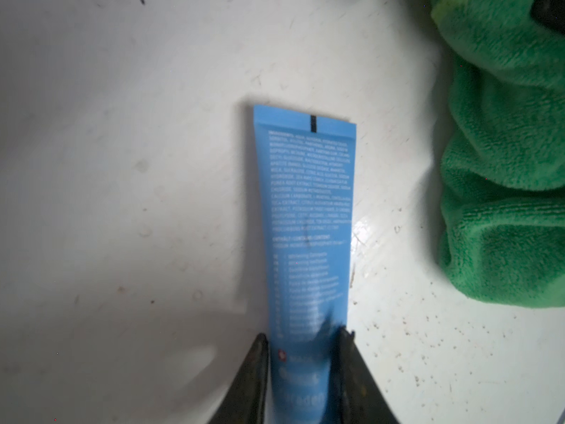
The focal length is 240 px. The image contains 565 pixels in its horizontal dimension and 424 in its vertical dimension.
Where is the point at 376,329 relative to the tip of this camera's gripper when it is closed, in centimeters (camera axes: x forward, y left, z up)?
(1.6, -3.9, -0.4)

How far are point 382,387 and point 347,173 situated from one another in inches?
3.97

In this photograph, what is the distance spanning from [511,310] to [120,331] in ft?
0.667

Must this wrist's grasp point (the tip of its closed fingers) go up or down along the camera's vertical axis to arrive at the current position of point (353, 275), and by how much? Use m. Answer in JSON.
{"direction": "up", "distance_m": 0.022}

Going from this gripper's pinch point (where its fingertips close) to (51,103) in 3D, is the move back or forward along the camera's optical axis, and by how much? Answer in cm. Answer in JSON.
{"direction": "back", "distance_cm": 1.8}

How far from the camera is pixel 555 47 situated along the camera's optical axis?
67 millimetres

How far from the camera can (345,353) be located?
7.8cm

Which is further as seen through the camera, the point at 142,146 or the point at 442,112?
the point at 442,112

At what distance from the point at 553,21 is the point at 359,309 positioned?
4.44 inches

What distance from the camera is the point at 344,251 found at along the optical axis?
98 millimetres

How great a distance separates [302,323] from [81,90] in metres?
0.104

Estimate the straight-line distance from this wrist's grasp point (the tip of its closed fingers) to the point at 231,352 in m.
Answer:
0.028

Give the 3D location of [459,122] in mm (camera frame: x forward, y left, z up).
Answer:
(98, -78, 37)

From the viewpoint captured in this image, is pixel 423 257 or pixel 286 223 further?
pixel 423 257

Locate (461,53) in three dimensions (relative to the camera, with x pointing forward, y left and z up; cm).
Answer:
(8.7, -7.0, 5.8)

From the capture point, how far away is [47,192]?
0.079 m

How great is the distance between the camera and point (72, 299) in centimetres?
8.3

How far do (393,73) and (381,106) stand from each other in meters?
0.015

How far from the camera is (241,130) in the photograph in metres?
0.090

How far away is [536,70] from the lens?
2.83 inches

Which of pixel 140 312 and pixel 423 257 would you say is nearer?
pixel 140 312

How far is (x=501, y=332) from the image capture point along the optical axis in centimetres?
13.5

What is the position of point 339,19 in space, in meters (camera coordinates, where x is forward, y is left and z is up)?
(0.094, -0.024, 0.074)

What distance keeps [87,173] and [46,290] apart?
3.7 cm

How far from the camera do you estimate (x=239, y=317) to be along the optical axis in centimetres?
9.7
